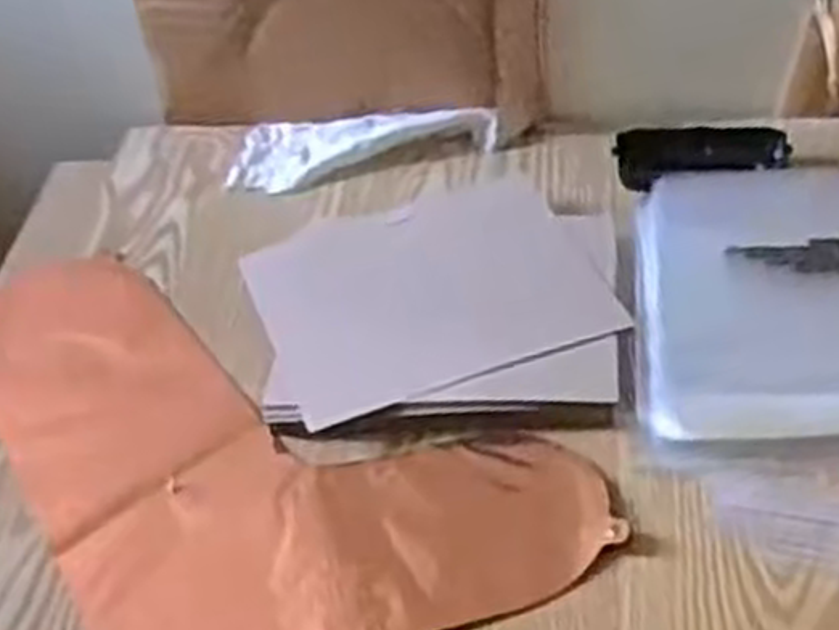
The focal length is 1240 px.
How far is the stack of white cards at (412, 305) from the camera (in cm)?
72.5
